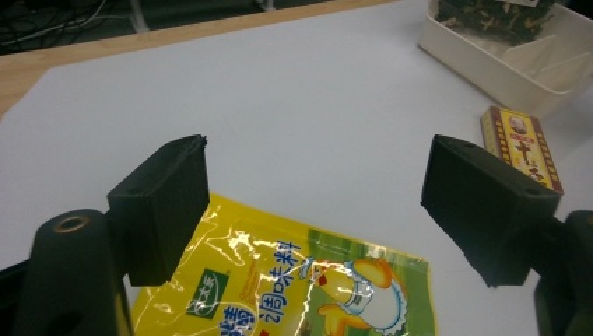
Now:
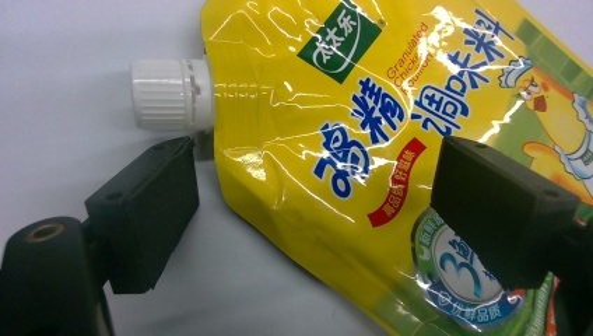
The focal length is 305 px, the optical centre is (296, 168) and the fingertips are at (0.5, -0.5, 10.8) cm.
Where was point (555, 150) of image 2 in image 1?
[337, 304]
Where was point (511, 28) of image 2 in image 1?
[303, 238]
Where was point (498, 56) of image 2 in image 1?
[295, 262]
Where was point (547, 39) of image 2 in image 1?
[326, 234]
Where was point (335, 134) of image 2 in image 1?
out of view
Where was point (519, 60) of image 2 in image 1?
[306, 259]
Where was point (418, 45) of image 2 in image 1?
[253, 272]
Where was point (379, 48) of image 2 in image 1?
[231, 285]
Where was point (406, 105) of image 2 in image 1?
[254, 312]
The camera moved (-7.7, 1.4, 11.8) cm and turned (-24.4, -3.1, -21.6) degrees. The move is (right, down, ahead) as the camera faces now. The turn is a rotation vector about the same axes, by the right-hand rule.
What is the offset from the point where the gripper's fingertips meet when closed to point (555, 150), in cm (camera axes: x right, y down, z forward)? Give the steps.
Match in image 1: (337, 304)
Lens distortion: small
Corrected for the turn = (337, 304) rotated by (24.4, 3.1, 21.6) degrees = (324, 177)
Disparity in x = 324 − 555 = -231 px
Pixels from centre = 324 − 296 = 28 px
Depth = (focal length × move right − pixels from centre × move ahead) / disparity = (305 × (-7.7) − 28 × 11.8) / (-231) = (-2348.5 − 330.4) / (-231) = -2678.9 / (-231) = 11.6 cm
Right of the camera ≈ 10.0 cm
Down from the camera ≈ -0.7 cm
From the fingertips = (right, down, depth) − fingertips = (10.0, -0.7, 11.6) − (0.5, -0.5, 10.8) = (9.5, -0.2, 0.8) cm
Would closing now pinch that exact spot? no
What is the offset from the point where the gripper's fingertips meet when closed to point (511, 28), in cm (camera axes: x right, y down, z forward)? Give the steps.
Match in image 1: (303, 238)
Lens distortion: small
Corrected for the turn = (303, 238) rotated by (24.4, 3.1, 21.6) degrees = (318, 110)
Disparity in x = 318 − 511 = -193 px
Pixels from centre = 318 − 296 = 22 px
Depth = (focal length × move right − pixels from centre × move ahead) / disparity = (305 × (-7.7) − 22 × 11.8) / (-193) = (-2348.5 − 259.6) / (-193) = -2608.1 / (-193) = 13.5 cm
Right of the camera = (x − centre x) × depth / focal length = (511 − 296) × 13.5 / 305 = 9.5 cm
Down from the camera = (y − centre y) × depth / focal length = (28 − 168) × 13.5 / 305 = -6.2 cm
From the fingertips = (right, down, depth) − fingertips = (9.5, -6.2, 13.5) − (0.5, -0.5, 10.8) = (9.0, -5.7, 2.7) cm
Would closing now pinch that exact spot? no
